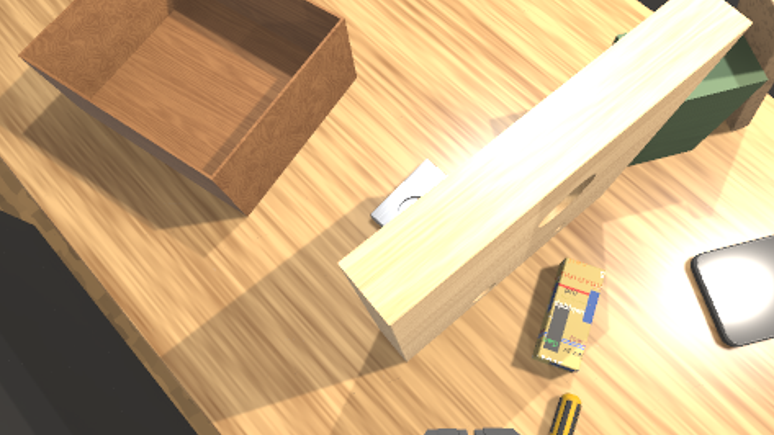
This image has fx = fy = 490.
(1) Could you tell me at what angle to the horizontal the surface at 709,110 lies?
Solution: Around 90 deg.
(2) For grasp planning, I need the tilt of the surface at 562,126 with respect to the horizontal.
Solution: Around 0 deg.
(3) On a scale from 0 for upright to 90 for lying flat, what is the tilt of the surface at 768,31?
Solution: Around 22 deg.
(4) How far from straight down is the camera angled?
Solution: Around 21 deg.
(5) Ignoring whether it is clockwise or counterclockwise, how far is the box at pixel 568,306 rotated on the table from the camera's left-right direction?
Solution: Around 69 deg.
